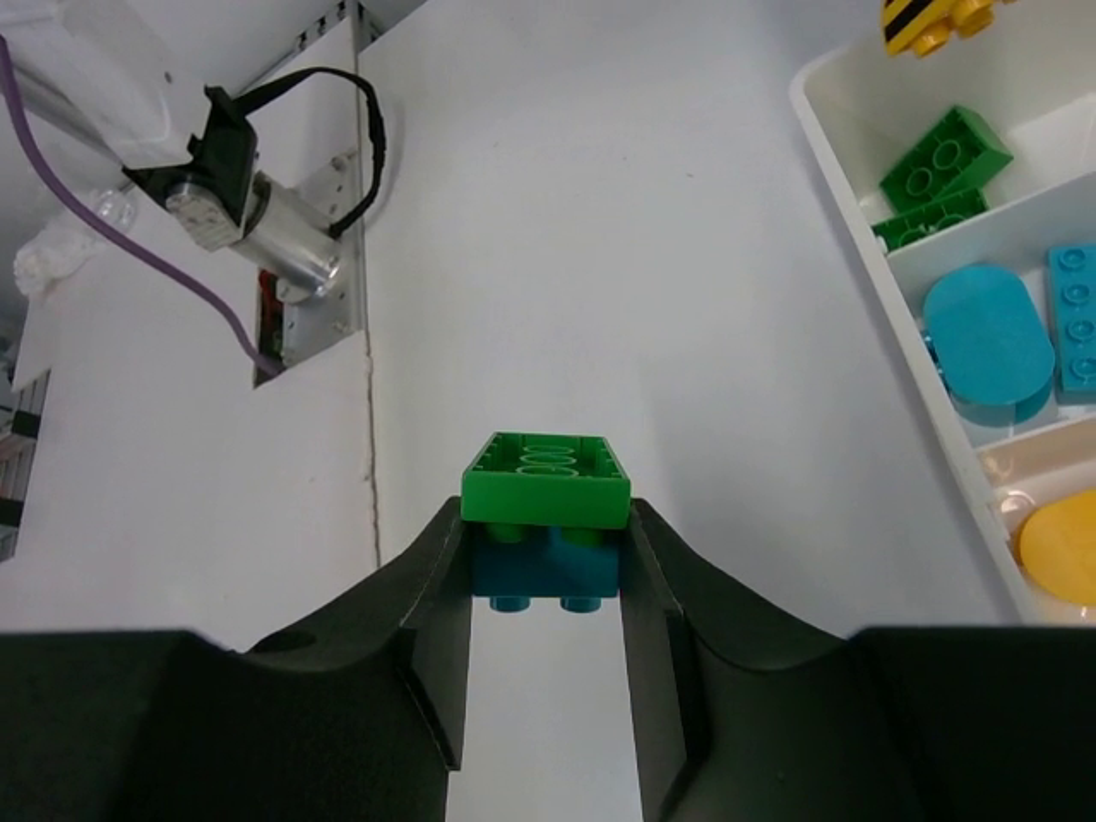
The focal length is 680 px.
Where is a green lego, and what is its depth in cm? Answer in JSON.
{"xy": [560, 480], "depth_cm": 12.5}
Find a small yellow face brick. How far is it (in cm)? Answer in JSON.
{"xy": [1059, 531], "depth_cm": 24.0}
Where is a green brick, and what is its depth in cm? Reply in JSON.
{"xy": [896, 230], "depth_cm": 31.7}
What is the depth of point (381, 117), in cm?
57.8
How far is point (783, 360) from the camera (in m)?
0.35
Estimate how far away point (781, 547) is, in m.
0.32
